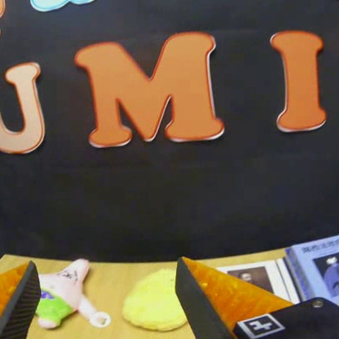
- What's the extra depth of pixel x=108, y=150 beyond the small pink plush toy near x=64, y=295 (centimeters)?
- 20.7 centimetres
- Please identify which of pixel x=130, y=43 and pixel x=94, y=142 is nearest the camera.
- pixel x=130, y=43
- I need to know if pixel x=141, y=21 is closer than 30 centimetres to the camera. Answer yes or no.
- no
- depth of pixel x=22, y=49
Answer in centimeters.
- 64.0 centimetres
